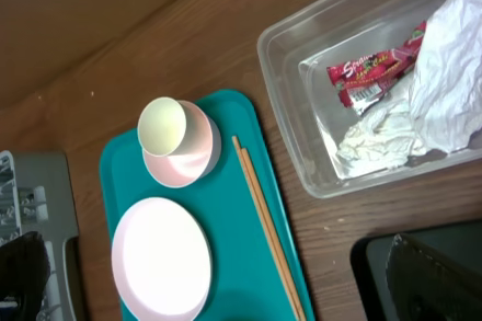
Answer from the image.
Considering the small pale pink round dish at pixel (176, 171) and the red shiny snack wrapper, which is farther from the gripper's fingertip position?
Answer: the small pale pink round dish
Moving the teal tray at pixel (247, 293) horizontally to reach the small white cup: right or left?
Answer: left
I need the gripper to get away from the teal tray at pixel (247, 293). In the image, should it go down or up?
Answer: up
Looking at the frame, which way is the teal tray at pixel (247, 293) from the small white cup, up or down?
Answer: down
